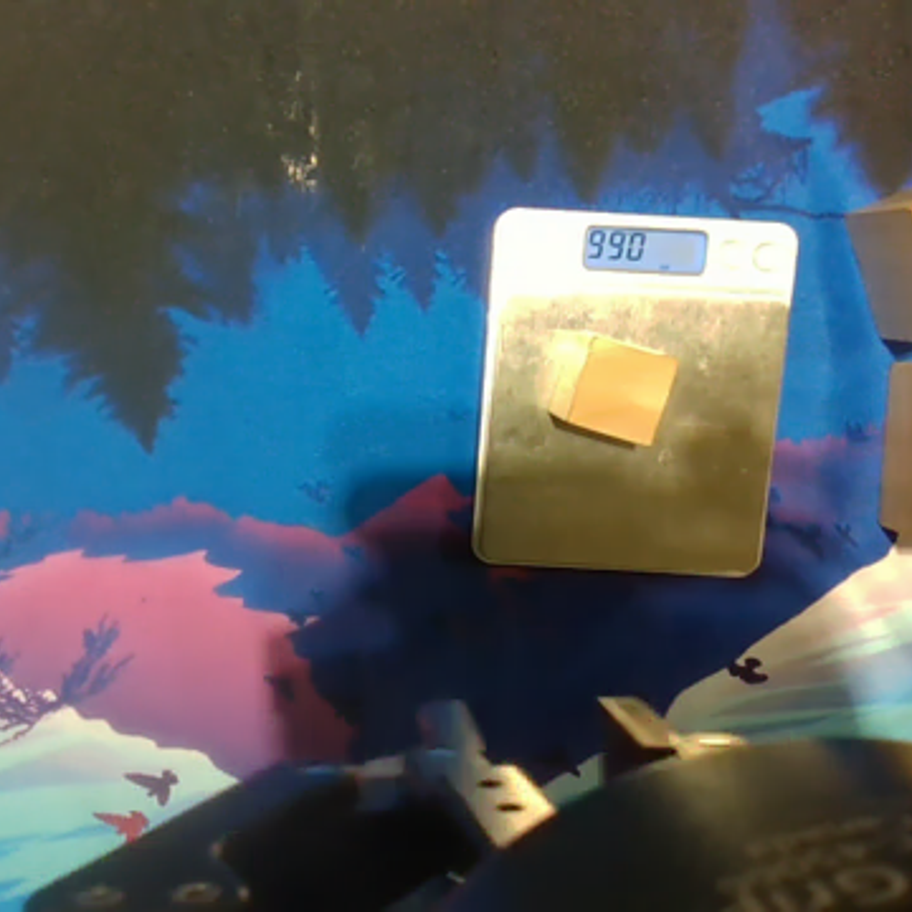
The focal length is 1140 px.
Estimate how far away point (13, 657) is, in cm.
43.0
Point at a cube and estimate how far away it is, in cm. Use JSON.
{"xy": [611, 391], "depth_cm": 37.1}
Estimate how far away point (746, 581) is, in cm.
43.0
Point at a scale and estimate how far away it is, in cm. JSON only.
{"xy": [629, 520], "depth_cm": 41.5}
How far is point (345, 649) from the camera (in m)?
0.432
